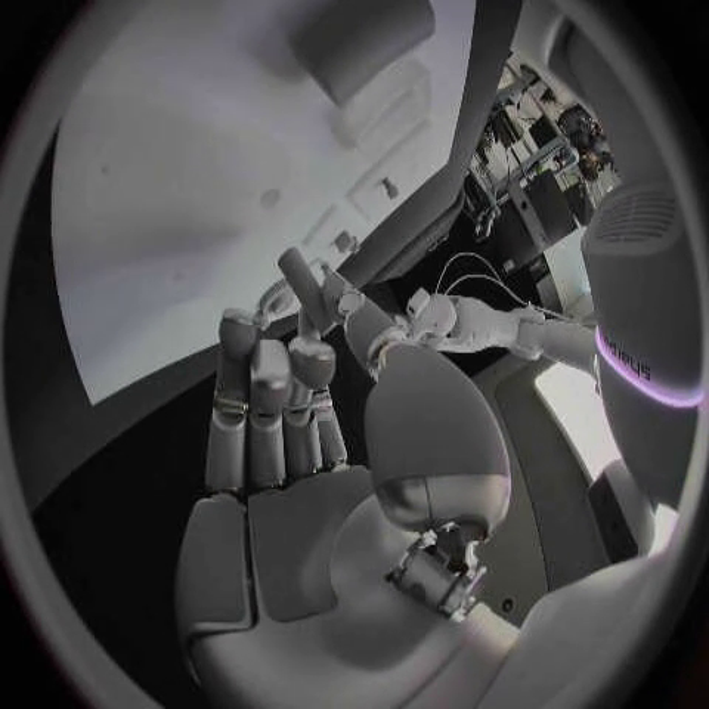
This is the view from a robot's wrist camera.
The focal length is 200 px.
depth of the spot at (426, 220)
Answer:
The spot at (426, 220) appears at a camera distance of 56.3 cm.
depth of the spot at (334, 259)
Answer:
The spot at (334, 259) appears at a camera distance of 31.6 cm.
depth of the spot at (499, 201)
Answer:
The spot at (499, 201) appears at a camera distance of 84.6 cm.
depth of the spot at (282, 166)
Answer:
The spot at (282, 166) appears at a camera distance of 10.2 cm.
